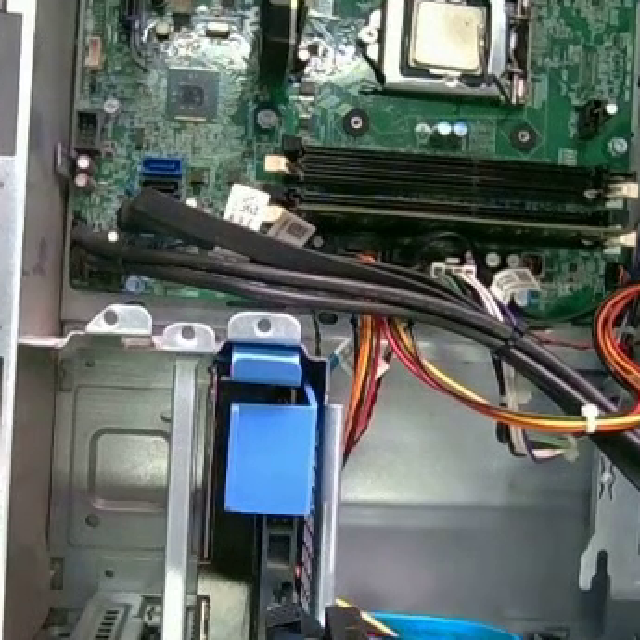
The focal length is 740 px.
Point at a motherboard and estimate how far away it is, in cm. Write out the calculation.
Position in the image: (401, 62)
Edge pixels: (77, 89), (633, 103)
Size in pixels = sqrt((633 - 77)^2 + (103 - 89)^2) = 556 px
Physical size: about 24.5 cm
Depth = focal length * physical size / size in pixels = 740 * 24.5 / 556 = 32.6 cm
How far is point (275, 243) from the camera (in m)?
0.244
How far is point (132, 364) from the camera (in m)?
0.322
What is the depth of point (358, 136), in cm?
31.6
